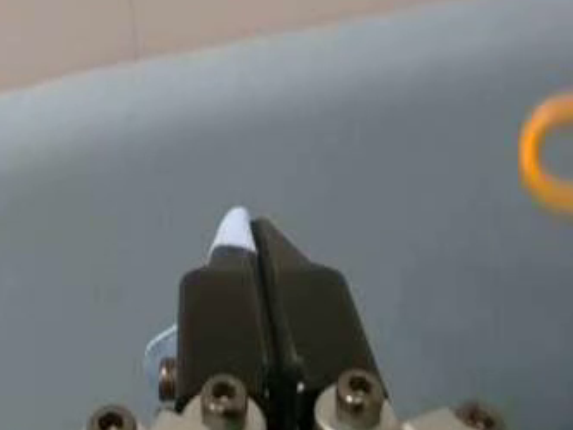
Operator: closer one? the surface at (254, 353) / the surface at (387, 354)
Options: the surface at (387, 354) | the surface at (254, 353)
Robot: the surface at (254, 353)
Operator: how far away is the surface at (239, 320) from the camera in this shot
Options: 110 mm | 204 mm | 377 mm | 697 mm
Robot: 110 mm
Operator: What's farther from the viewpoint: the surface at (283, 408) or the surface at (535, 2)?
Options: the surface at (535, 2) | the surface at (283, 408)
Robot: the surface at (535, 2)
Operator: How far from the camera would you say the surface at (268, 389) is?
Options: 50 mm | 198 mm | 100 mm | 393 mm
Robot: 100 mm
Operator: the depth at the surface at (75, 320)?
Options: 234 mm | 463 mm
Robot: 463 mm
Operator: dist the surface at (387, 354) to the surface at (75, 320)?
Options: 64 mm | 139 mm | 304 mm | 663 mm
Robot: 304 mm
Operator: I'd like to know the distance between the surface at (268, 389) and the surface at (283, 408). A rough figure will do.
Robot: 4 mm
